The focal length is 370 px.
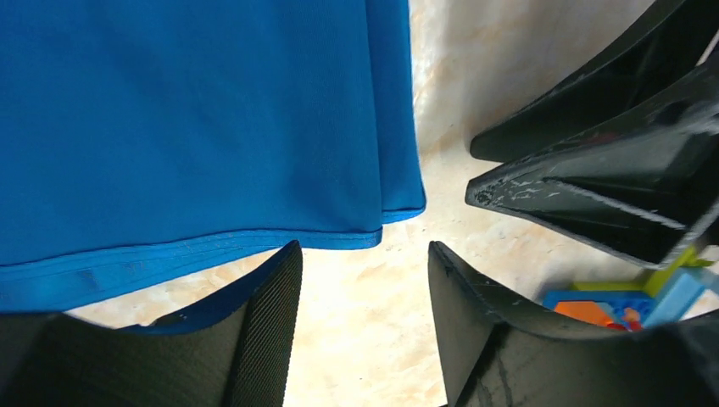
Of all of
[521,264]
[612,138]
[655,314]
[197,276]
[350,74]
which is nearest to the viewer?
[612,138]

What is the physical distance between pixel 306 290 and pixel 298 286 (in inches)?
3.25

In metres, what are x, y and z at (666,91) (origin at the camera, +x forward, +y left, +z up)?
(0.114, -0.095, 0.035)

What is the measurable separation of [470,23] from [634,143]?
8.3 cm

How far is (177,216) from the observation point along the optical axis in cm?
16.6

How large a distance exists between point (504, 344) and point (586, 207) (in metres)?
0.112

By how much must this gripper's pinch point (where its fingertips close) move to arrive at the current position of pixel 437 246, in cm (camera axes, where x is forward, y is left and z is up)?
(-1.1, -2.7, 0.3)

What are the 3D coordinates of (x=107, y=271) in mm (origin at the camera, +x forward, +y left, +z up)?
(171, 122, -32)

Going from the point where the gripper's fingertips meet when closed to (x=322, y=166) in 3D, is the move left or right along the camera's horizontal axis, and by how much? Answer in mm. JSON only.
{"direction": "left", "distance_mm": 20}

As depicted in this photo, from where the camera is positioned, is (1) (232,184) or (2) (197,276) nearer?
(1) (232,184)

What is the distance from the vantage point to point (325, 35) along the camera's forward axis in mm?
143

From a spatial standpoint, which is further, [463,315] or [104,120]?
[104,120]

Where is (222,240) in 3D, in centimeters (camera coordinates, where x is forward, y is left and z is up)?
(17.5, 6.8, -1.8)

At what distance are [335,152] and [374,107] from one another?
0.086ft

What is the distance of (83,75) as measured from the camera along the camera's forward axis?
0.428 feet

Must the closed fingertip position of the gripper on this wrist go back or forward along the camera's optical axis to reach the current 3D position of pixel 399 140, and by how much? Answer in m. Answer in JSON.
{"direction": "forward", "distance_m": 0.020}

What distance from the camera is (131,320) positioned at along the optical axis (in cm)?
19.2

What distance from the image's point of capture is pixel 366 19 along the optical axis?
145mm

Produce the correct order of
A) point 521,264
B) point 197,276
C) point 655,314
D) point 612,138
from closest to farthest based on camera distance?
point 612,138 → point 197,276 → point 521,264 → point 655,314

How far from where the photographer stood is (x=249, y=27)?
134 millimetres

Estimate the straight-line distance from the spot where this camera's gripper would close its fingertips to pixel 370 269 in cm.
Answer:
7.1

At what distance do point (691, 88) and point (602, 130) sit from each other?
2.6 centimetres

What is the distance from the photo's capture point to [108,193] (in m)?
0.154

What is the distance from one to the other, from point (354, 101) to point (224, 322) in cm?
11.2

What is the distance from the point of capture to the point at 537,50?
17.3cm

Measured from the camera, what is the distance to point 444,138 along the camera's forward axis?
18.5 centimetres

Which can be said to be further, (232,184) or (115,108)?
(232,184)
